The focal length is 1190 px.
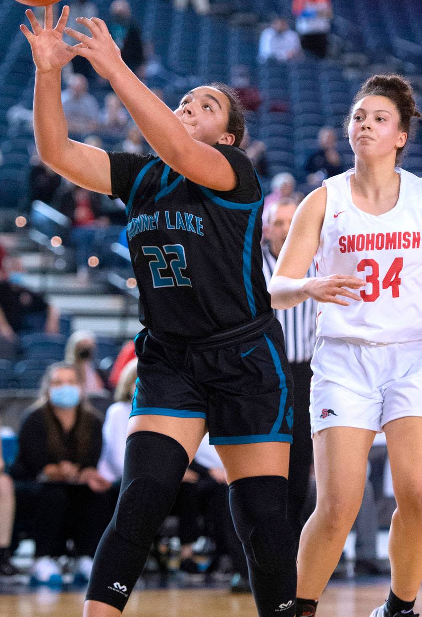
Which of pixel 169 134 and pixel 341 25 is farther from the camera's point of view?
pixel 341 25

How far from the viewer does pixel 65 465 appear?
807 centimetres

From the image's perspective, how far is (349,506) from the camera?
3.59 m

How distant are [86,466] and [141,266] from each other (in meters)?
4.89

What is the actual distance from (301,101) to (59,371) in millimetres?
10375

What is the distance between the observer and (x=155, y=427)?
3.36 meters

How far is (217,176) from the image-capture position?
11.0ft

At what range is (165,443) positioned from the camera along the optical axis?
3.34 m

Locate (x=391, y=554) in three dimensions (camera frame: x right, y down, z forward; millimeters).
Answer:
(569, 779, 3744)

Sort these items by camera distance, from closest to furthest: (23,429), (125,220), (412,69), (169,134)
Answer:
(169,134)
(23,429)
(125,220)
(412,69)

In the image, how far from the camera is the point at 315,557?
3728 mm

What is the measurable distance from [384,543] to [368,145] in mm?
6196

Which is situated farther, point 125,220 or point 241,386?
point 125,220

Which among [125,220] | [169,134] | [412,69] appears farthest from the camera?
[412,69]

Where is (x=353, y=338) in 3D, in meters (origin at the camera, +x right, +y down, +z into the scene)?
(0.44, 0.09, 3.66)

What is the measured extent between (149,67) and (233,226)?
1419 cm

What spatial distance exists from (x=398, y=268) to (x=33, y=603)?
384cm

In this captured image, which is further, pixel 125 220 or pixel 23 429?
pixel 125 220

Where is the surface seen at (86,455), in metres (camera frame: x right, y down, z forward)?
(-0.86, 1.01, 8.17)

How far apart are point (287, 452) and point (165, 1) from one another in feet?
66.1

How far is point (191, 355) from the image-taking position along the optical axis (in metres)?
3.44

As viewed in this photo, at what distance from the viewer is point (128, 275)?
12.6 metres

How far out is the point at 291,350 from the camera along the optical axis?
5688 mm
